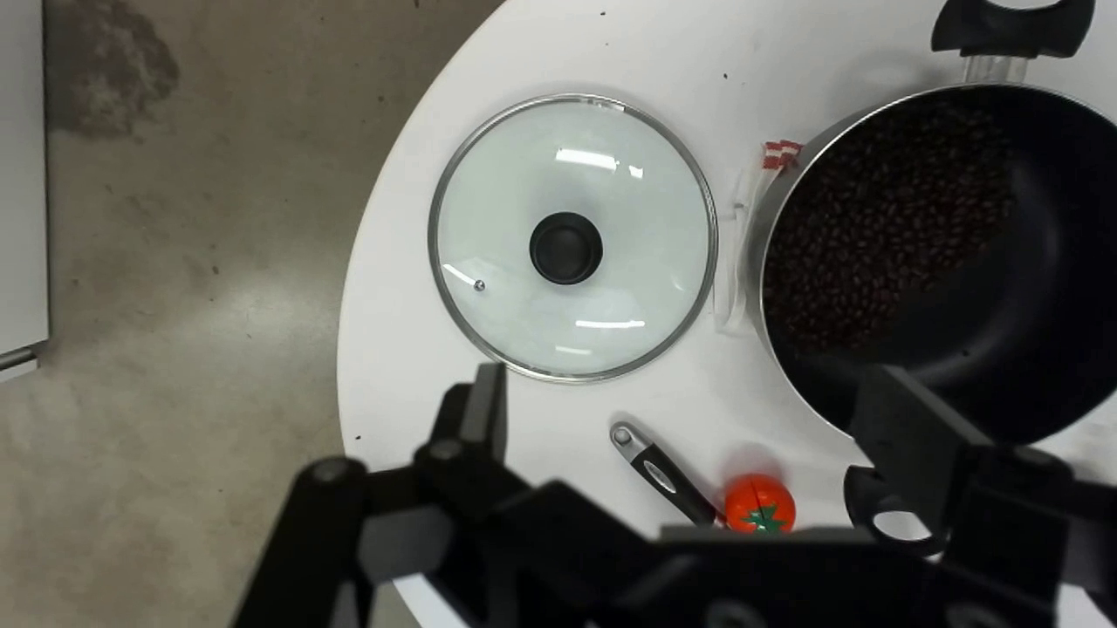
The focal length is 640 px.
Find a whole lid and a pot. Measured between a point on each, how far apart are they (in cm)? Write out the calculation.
Whole lid: at (628, 270), depth ≈ 55.2 cm
Pot: at (995, 340), depth ≈ 48.9 cm
Difference across the image ≈ 27.9 cm
Depth difference = 55.2 - 48.9 = 6.3 cm
Straight-line distance = √(difference across the image² + depth difference²) = √(27.9² + 6.3²) = 28.6 cm
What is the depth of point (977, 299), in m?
0.496
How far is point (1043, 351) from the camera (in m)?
0.455
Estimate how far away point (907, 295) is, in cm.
50.6
